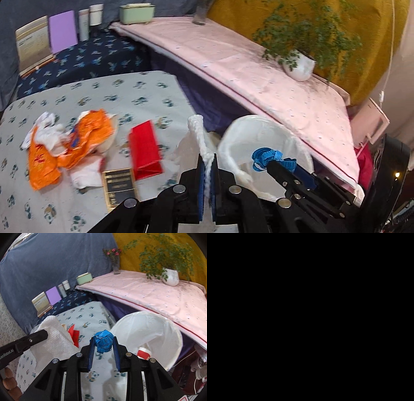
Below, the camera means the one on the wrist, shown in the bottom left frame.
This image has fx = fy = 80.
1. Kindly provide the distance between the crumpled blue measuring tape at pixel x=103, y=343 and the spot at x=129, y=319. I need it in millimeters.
226 mm
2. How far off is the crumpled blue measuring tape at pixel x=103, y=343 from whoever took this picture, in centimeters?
11.9 cm
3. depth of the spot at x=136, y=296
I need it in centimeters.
36.6 cm
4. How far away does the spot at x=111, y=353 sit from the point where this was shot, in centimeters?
22.3 cm
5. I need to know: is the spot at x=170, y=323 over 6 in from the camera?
yep
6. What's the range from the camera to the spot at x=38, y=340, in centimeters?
9.6 cm
